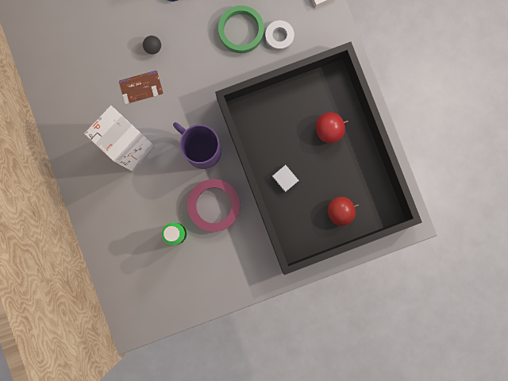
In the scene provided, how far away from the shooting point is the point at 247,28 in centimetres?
146.5

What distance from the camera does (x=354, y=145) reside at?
1.447m

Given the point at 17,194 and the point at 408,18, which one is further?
the point at 408,18

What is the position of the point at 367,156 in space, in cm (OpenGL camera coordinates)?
(24.3, 7.3, -144.6)

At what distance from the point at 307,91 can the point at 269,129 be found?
0.117m

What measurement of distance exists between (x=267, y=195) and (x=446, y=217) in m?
0.961

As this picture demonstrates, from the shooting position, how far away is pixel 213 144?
4.737 ft

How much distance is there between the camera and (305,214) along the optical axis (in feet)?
4.714

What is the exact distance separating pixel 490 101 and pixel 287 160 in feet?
3.512

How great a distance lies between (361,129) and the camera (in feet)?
4.756

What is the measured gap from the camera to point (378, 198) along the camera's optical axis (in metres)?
1.440

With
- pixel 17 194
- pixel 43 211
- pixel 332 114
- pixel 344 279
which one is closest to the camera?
pixel 17 194

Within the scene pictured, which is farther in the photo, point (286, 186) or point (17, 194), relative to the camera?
point (286, 186)

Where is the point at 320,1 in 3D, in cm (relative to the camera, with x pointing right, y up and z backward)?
(14.3, 40.6, -144.5)

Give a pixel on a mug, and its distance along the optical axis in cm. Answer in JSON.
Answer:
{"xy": [199, 145], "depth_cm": 144.4}

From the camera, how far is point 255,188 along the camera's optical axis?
4.486 ft

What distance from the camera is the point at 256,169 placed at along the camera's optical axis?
4.732 feet

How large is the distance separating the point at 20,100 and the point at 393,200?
81.0 cm
